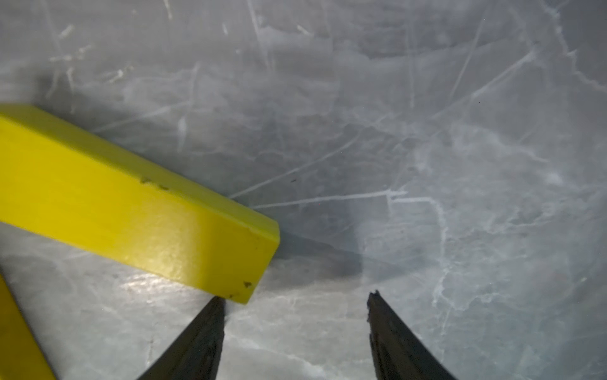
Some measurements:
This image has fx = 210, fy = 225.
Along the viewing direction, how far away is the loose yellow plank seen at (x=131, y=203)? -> 6.6 centimeters.
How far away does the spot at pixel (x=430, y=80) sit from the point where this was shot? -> Somewhere near 8.5 centimeters.
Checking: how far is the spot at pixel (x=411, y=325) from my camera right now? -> The spot at pixel (x=411, y=325) sits about 11.9 centimeters away.
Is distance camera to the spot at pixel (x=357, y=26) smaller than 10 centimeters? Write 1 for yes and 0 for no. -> 1
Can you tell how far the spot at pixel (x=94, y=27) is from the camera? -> It's 6.6 centimeters away.
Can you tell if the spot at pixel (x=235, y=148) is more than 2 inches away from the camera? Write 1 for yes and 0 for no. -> 1
